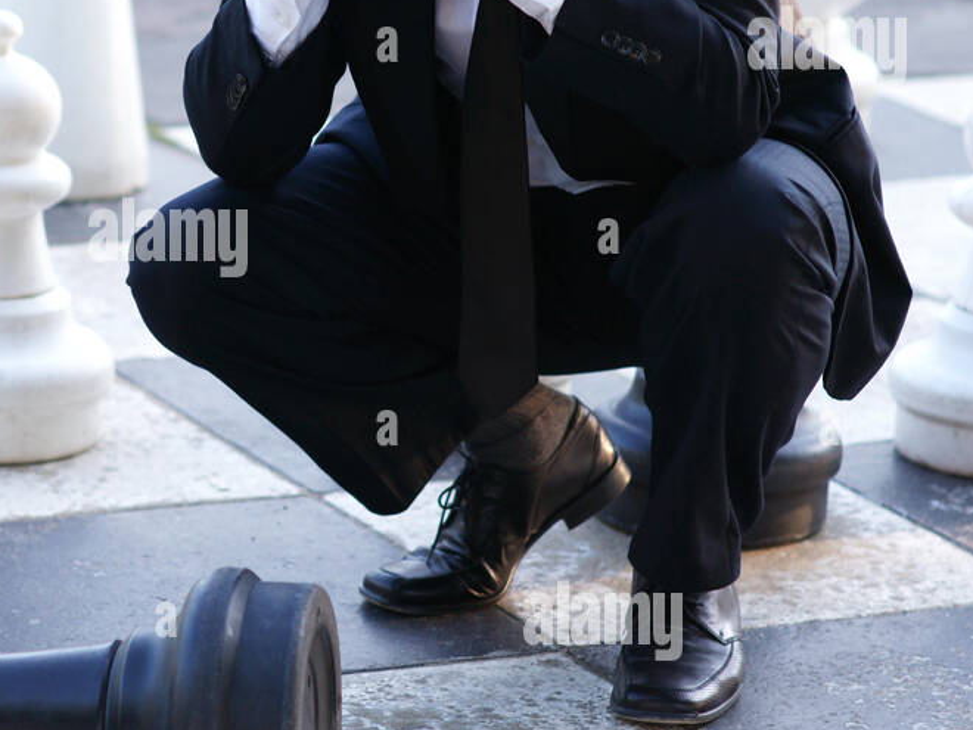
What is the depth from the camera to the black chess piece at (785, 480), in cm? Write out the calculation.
Edges: (598, 419), (842, 448)
Physical size across the view ≈ 31.2 cm
Size in the image = √((842 - 598)² + (448 - 419)²) = 246 px
Focal length ≈ 2640 px
Depth = focal length · physical size / size in the image = 2640 · 31.2 / 246 = 334.8 cm
